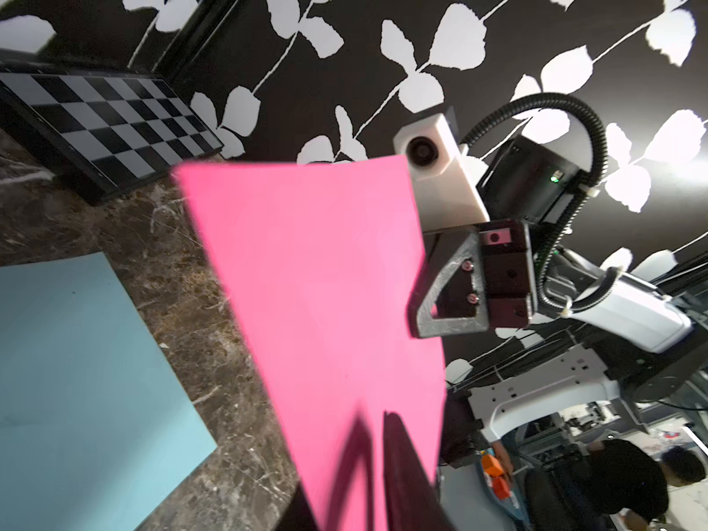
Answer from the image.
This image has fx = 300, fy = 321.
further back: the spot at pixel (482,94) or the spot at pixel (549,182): the spot at pixel (482,94)
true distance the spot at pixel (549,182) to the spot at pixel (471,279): 4 inches
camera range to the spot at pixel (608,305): 12 inches
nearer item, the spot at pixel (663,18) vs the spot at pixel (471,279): the spot at pixel (471,279)
